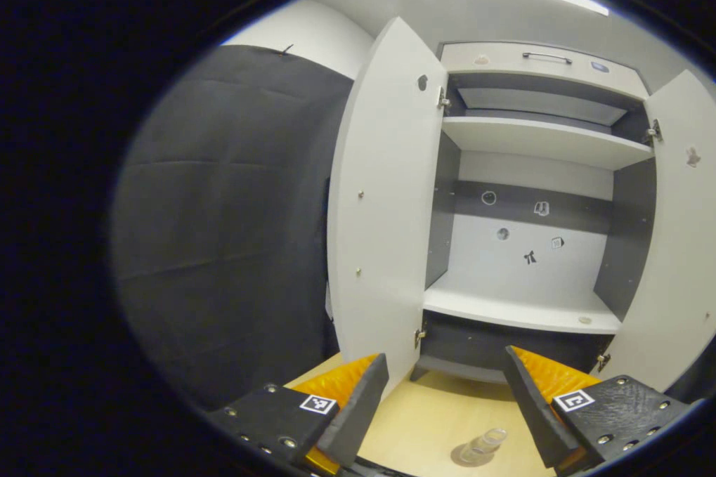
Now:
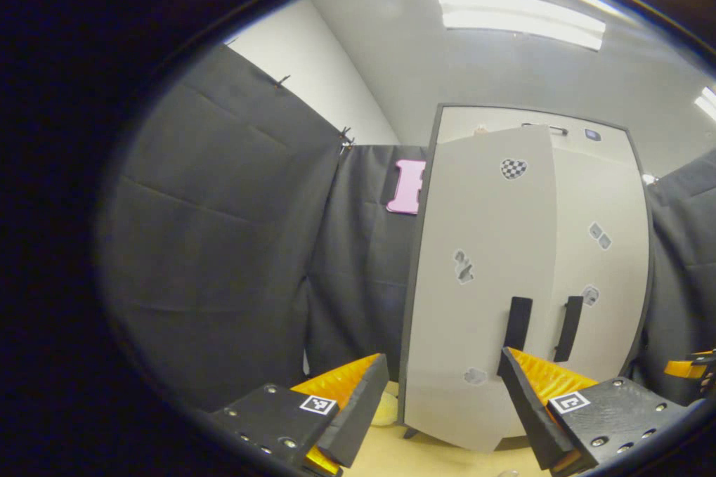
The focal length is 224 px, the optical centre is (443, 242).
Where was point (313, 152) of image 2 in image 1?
[330, 98]
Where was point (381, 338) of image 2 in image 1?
hidden
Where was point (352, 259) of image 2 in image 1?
hidden
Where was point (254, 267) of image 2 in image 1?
[276, 208]
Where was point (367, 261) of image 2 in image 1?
hidden
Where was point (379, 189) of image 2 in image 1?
hidden
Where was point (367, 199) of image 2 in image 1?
hidden
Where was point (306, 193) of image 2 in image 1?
[325, 136]
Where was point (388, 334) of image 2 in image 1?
hidden
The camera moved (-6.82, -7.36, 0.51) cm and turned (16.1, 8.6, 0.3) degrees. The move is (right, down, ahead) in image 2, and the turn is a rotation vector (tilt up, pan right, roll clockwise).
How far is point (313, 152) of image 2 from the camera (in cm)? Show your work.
Same point in image 1: (330, 98)
Lens distortion: too large to triangulate
Estimated depth ~ 97.9 cm
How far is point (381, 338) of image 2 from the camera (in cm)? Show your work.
Same point in image 1: hidden, so can't triangulate
Estimated depth ~ 95.3 cm
